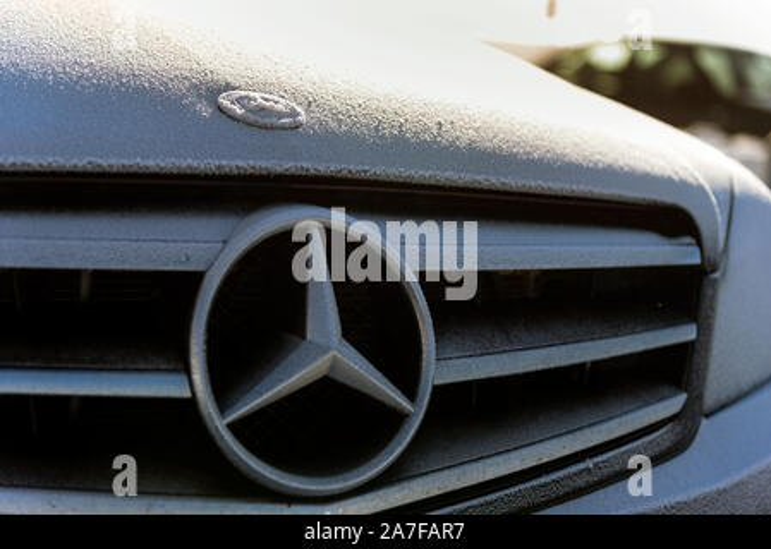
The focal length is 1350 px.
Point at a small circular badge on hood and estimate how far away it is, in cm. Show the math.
Location: (261, 110)
Endpoints: (217, 100), (304, 119)
Size in the image = √((304 - 217)² + (119 - 100)²) = 89 px
True size ≈ 5.7 cm
Depth = focal length × true size / size in the image = 1350 × 5.7 / 89 = 86.5 cm
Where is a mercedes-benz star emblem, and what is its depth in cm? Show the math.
Location: (308, 361)
Endpoints: (246, 220), (363, 481)
Size in the image = √((363 - 246)² + (481 - 220)²) = 286 px
True size ≈ 17.9 cm
Depth = focal length × true size / size in the image = 1350 × 17.9 / 286 = 84.5 cm
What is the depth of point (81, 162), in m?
0.79
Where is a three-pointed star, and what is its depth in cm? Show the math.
Location: (316, 355)
Endpoints: (229, 422), (339, 314)
Size in the image = √((339 - 229)² + (422 - 314)²) = 154 px
True size ≈ 9.4 cm
Depth = focal length × true size / size in the image = 1350 × 9.4 / 154 = 82.4 cm
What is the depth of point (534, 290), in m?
1.00
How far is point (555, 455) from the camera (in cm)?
96.5
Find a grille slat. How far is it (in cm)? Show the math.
Location: (558, 354)
Endpoints: (435, 378), (692, 333)
Size in the image = √((692 - 435)² + (378 - 333)²) = 261 px
True size ≈ 18.4 cm
Depth = focal length × true size / size in the image = 1350 × 18.4 / 261 = 95.2 cm
